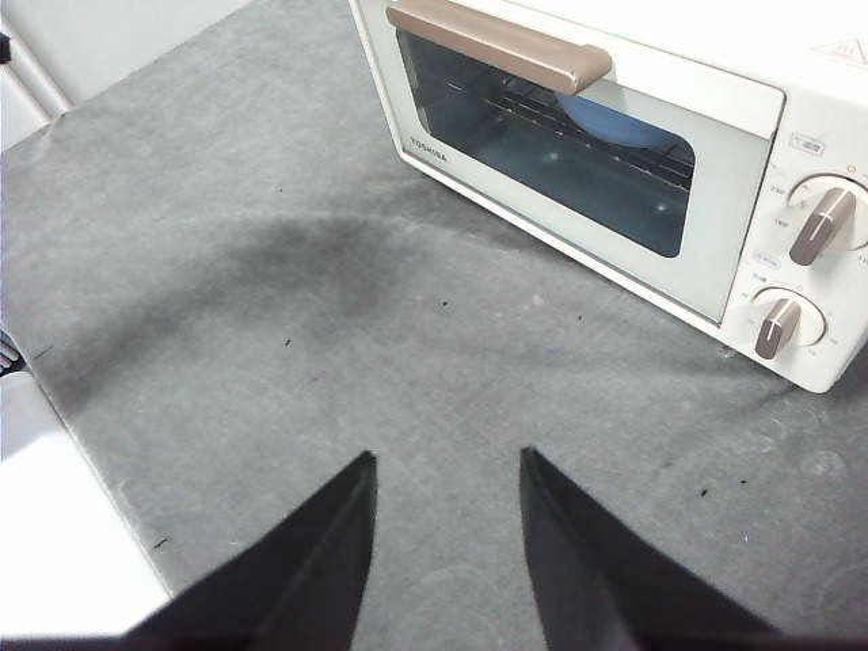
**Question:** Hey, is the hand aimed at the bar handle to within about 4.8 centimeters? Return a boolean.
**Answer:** False

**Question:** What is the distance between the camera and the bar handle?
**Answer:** 28.0 centimeters

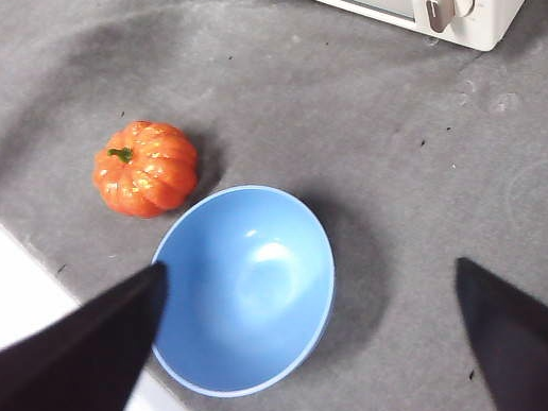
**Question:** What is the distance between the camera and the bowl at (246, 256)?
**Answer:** 36.7 centimeters

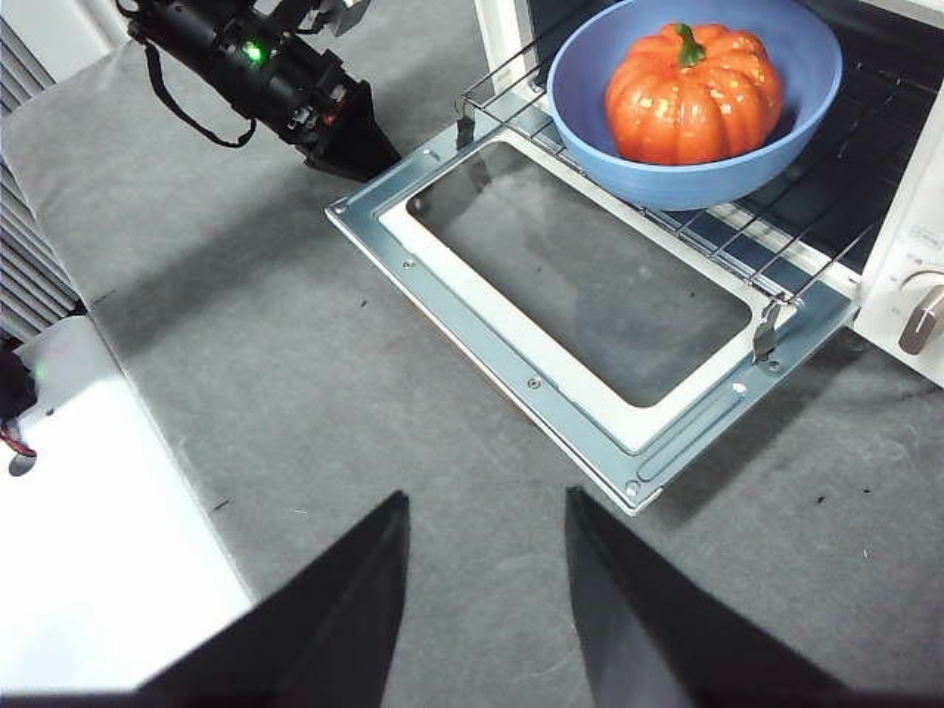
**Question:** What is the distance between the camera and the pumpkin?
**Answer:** 30.4 centimeters

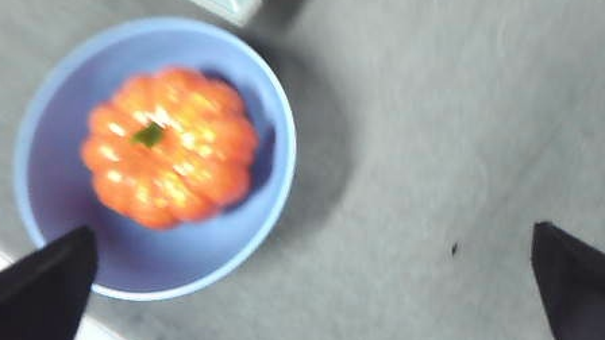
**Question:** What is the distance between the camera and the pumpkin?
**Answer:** 28.8 centimeters

